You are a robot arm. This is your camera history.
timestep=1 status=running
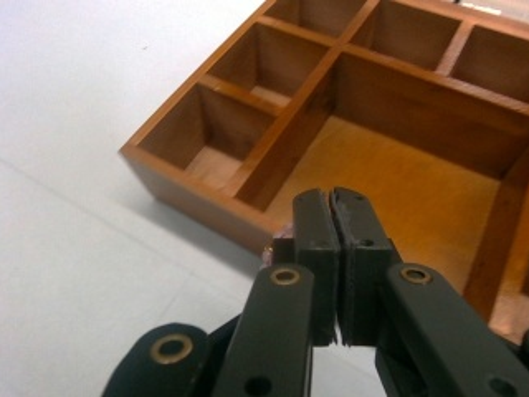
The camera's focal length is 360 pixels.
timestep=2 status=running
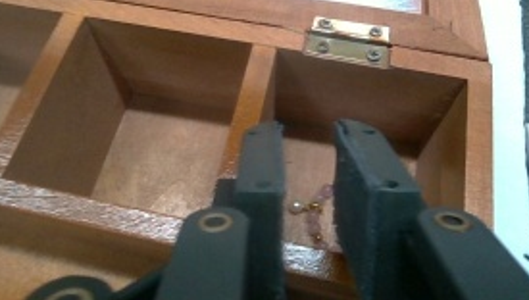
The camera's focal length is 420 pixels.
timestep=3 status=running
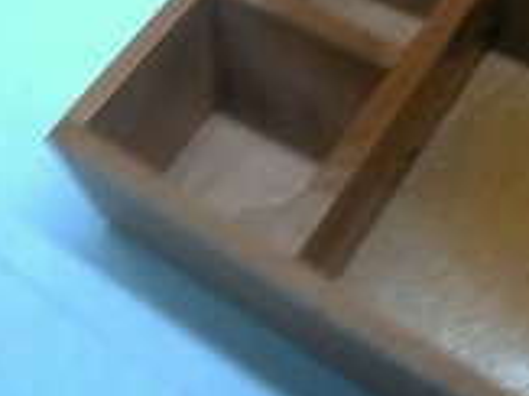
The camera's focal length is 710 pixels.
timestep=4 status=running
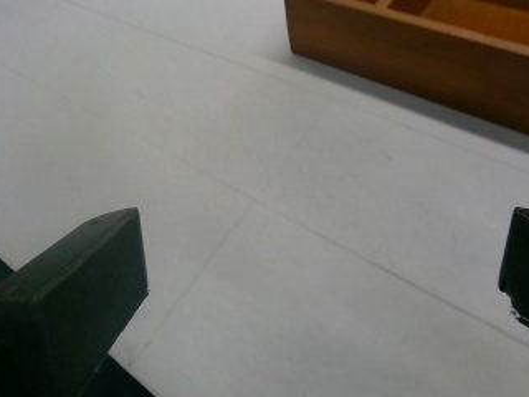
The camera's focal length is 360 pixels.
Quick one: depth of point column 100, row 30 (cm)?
33.1 cm
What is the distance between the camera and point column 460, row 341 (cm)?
15.9 cm
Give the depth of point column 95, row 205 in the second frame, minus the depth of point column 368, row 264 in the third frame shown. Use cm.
-9.0 cm
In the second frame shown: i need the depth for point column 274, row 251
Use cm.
7.7 cm
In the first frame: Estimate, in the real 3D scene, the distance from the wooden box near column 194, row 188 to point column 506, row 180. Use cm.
18.1 cm
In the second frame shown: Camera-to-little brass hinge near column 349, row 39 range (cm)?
12.8 cm
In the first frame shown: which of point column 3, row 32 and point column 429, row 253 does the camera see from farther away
Point column 3, row 32
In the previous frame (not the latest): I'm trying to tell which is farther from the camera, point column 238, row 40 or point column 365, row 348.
Point column 238, row 40
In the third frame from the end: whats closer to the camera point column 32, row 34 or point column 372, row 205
Point column 372, row 205
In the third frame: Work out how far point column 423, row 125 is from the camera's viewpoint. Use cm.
19.8 cm
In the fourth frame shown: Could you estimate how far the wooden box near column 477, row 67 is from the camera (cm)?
19.2 cm
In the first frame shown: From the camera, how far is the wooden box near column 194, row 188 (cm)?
17.8 cm
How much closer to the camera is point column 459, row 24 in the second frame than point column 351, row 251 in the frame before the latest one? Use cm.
6.3 cm
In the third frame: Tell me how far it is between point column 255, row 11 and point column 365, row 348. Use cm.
9.2 cm
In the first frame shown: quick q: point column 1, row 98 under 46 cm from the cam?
Yes
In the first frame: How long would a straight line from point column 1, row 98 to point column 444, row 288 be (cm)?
34.6 cm
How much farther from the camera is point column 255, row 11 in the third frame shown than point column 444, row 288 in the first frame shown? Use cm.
12.1 cm
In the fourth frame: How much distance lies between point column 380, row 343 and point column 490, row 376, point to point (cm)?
4.8 cm
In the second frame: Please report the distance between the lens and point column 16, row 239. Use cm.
15.5 cm
